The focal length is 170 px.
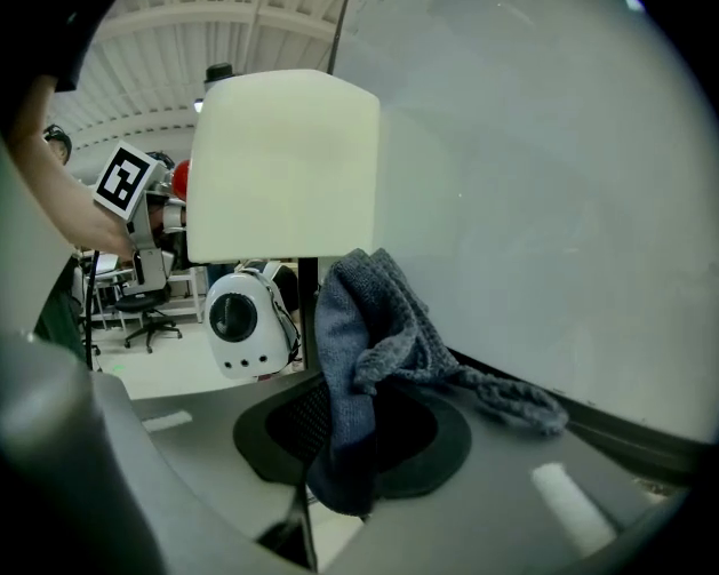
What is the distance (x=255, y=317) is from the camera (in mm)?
534

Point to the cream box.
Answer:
(288, 168)

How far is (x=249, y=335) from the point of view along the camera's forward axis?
52.2 cm

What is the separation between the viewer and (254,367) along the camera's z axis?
542 mm

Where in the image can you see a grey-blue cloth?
(361, 351)

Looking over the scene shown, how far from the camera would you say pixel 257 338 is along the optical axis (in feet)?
1.760

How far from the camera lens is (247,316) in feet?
1.711

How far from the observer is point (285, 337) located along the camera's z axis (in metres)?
0.622
